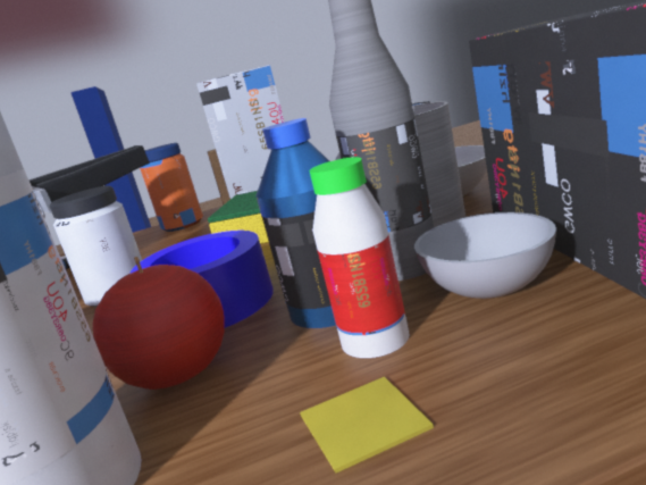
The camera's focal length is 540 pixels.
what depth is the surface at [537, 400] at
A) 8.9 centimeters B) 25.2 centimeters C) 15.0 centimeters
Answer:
B
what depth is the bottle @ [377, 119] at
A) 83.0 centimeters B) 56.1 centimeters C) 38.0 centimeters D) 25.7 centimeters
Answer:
C
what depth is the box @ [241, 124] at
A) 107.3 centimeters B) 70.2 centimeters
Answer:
B
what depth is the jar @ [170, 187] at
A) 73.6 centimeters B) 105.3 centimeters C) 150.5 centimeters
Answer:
A
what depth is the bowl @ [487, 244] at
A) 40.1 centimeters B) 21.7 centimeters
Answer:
A
